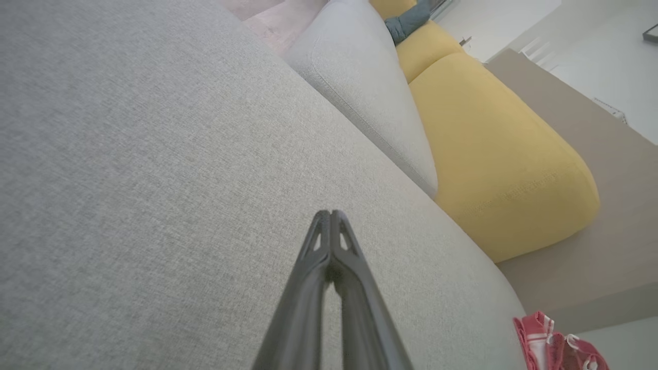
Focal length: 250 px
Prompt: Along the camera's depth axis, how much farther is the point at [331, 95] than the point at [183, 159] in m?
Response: 0.396

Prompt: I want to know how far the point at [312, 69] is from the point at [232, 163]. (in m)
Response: 0.446

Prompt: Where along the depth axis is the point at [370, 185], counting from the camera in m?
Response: 0.332

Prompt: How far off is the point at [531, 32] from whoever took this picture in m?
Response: 1.462

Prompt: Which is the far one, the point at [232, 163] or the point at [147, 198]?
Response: point at [232, 163]

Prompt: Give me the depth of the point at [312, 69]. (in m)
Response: 0.556

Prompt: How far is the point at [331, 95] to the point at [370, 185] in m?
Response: 0.321

